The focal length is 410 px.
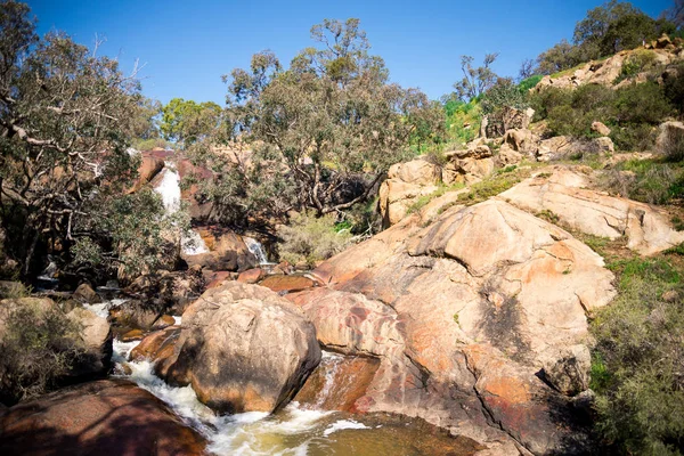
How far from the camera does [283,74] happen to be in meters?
38.3

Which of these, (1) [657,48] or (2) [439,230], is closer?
(2) [439,230]

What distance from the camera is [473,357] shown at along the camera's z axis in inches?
408

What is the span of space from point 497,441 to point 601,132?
17597mm

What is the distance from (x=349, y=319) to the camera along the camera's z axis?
12.5 metres

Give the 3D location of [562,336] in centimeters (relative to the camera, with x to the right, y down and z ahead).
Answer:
(553, 273, 1023)

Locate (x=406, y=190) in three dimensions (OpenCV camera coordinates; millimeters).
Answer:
(3228, -1857, 20438)

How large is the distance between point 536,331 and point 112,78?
17455mm

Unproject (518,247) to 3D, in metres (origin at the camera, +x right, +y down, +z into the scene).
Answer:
(5.26, 0.60, 12.19)

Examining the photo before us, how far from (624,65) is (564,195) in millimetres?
19775

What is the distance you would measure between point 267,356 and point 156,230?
8.99 metres

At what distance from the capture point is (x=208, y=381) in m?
10.3

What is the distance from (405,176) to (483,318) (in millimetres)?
11141

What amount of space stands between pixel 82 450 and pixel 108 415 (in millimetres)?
1144

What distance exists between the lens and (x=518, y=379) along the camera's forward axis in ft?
31.2

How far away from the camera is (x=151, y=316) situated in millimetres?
16234

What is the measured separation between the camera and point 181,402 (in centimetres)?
1034

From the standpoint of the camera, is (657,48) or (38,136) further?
(657,48)

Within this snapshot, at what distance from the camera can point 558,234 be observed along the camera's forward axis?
1231 cm

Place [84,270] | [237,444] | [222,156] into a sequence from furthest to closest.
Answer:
[222,156], [84,270], [237,444]

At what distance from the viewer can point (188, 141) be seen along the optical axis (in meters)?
31.3

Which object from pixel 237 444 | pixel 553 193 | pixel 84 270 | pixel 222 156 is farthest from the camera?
pixel 222 156
